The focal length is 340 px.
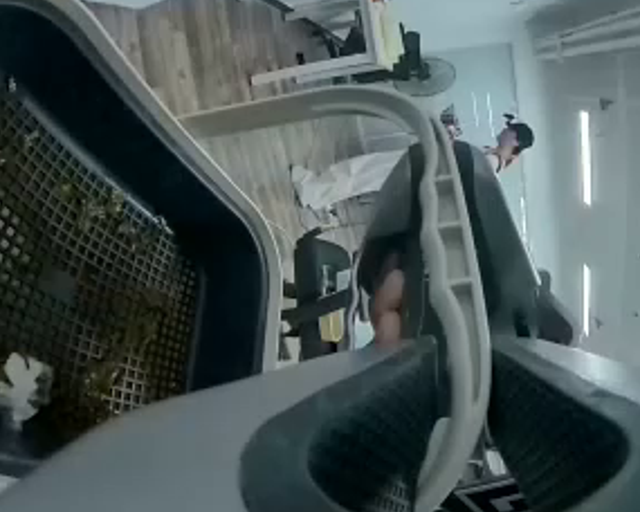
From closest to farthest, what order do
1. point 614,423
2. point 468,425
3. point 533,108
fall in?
point 614,423 < point 468,425 < point 533,108

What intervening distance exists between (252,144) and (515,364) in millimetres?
1876

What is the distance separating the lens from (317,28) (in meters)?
2.721

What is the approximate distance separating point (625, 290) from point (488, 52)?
347.4 centimetres

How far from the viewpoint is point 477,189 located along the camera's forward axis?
0.123 m

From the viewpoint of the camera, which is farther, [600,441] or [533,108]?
[533,108]

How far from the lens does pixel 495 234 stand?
128 mm

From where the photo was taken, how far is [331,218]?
2.853m

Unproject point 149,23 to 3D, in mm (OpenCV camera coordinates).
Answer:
(-678, -773, 1079)

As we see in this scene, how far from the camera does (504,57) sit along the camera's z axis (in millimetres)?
3102

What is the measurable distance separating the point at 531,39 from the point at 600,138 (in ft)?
4.943

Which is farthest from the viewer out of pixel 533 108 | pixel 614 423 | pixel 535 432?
pixel 533 108

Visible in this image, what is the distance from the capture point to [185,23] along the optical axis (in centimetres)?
124.8

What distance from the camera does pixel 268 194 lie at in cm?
197.3

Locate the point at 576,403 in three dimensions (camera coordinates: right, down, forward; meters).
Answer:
(0.055, 0.038, 0.062)

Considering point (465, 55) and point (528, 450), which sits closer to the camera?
point (528, 450)

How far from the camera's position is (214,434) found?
0.249 ft

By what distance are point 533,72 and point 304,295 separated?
12.408 feet

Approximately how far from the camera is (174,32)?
120.1 centimetres

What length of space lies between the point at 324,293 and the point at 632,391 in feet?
4.101

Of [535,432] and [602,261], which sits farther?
[602,261]

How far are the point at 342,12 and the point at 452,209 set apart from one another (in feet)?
9.489

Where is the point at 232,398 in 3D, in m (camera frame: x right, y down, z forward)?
(-0.023, 0.035, 0.089)
